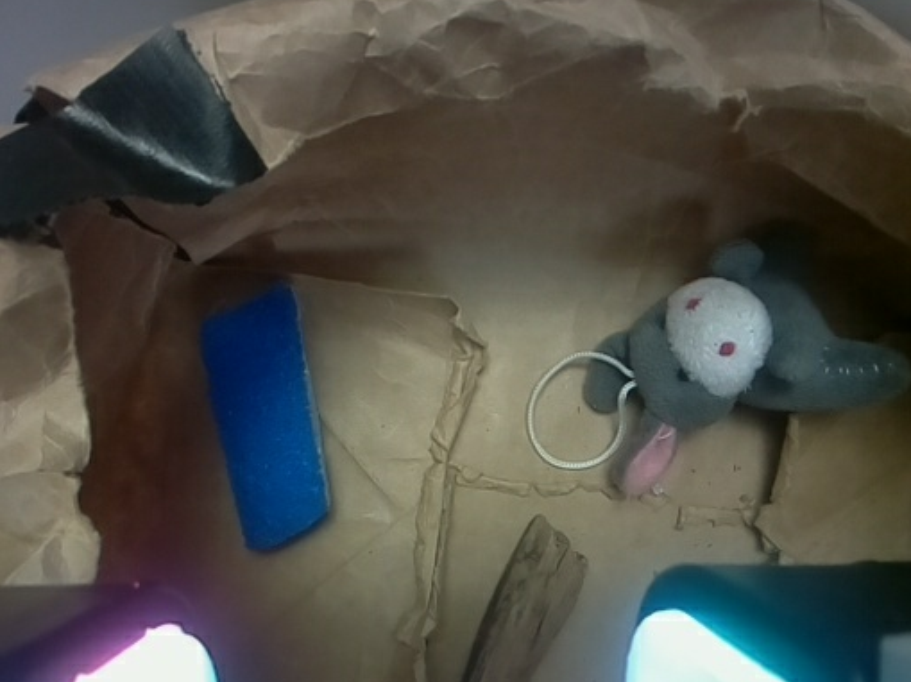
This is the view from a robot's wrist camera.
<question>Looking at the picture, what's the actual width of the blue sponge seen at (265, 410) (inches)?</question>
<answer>Measured across, the blue sponge seen at (265, 410) comes to 1.1 inches.</answer>
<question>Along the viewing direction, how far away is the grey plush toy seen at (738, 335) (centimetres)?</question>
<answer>The z-distance from the camera to the grey plush toy seen at (738, 335) is 14.2 centimetres.</answer>
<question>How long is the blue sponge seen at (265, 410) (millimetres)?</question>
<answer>The longest measurement of the blue sponge seen at (265, 410) is around 71 millimetres.</answer>
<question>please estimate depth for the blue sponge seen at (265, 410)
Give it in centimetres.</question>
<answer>The camera sees the blue sponge seen at (265, 410) at a depth of 17.2 centimetres.</answer>
